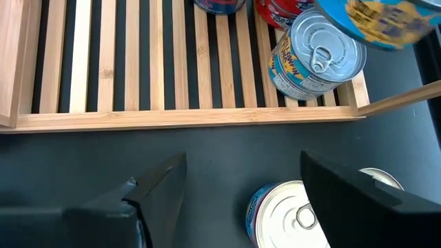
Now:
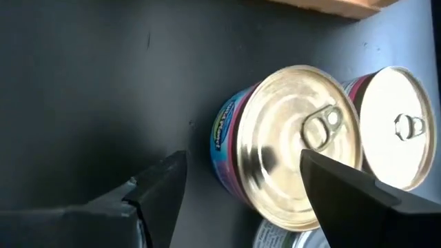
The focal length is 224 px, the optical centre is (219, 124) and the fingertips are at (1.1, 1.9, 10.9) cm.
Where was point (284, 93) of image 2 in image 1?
[285, 196]
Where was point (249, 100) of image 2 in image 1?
[262, 203]
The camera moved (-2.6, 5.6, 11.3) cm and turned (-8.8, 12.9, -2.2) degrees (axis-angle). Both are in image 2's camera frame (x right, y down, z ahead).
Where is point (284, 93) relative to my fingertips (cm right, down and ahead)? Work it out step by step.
In image 1: (285, 196)
Lens distortion: small
Corrected for the turn = (285, 196) rotated by (8.8, -12.9, 2.2) degrees = (229, 159)
Shift in y = 159 - 93 = 66 px
Pixels from centre = 159 - 124 = 35 px
Depth = (focal length * move down - pixels from centre * move ahead) / shift = (224 * 5.6 - 35 * 11.3) / 66 = (1254.4 - 395.5) / 66 = 858.9 / 66 = 13.0 cm
Right of the camera = (x - centre x) * depth / focal length = (284 - 219) * 13.0 / 224 = 3.8 cm
Down from the camera = (y - centre y) * depth / focal length = (93 - 124) * 13.0 / 224 = -1.8 cm
Offset = (right, down, depth) - fingertips = (3.8, -1.8, 13.0) - (1.1, 1.9, 10.9) = (2.7, -3.7, 2.1) cm
Between the fingers? no
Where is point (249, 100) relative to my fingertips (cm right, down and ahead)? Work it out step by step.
In image 1: (262, 203)
Lens distortion: small
Corrected for the turn = (262, 203) rotated by (8.8, -12.9, 2.2) degrees = (208, 166)
Shift in y = 166 - 100 = 66 px
Pixels from centre = 166 - 124 = 42 px
Depth = (focal length * move down - pixels from centre * move ahead) / shift = (224 * 5.6 - 42 * 11.3) / 66 = (1254.4 - 474.6) / 66 = 779.8 / 66 = 11.8 cm
Right of the camera = (x - centre x) * depth / focal length = (249 - 219) * 11.8 / 224 = 1.6 cm
Down from the camera = (y - centre y) * depth / focal length = (100 - 124) * 11.8 / 224 = -1.3 cm
Offset = (right, down, depth) - fingertips = (1.6, -1.3, 11.8) - (1.1, 1.9, 10.9) = (0.5, -3.2, 0.9) cm
Between the fingers? no
